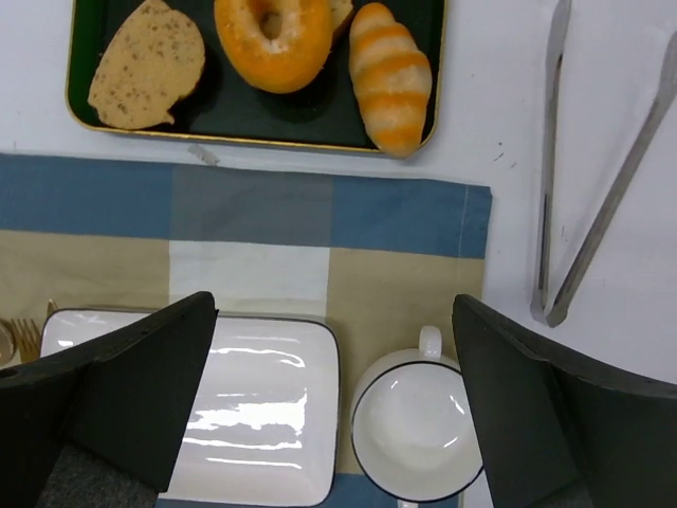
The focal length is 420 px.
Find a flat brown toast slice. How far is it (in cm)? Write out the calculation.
Pixel: (144, 66)
Endpoints: (108, 47), (188, 95)
Size in the image = sqrt((188 - 108)**2 + (95 - 47)**2) = 93 px
Actual size ~ 8.0 cm
Distance from the camera = focal length * actual size / size in the image = 420 * 8.0 / 93 = 36.1 cm
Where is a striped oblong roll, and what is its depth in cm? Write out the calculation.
Pixel: (390, 76)
Endpoints: (354, 88), (431, 70)
Size in the image = sqrt((431 - 354)**2 + (88 - 70)**2) = 79 px
Actual size ~ 6.2 cm
Distance from the camera = focal length * actual size / size in the image = 420 * 6.2 / 79 = 33.0 cm
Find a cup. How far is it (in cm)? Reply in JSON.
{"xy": [414, 429], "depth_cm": 34.8}
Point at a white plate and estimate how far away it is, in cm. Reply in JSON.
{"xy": [248, 407], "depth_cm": 35.0}
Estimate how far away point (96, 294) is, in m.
0.359
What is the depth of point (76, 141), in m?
0.367
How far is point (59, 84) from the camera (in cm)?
36.8
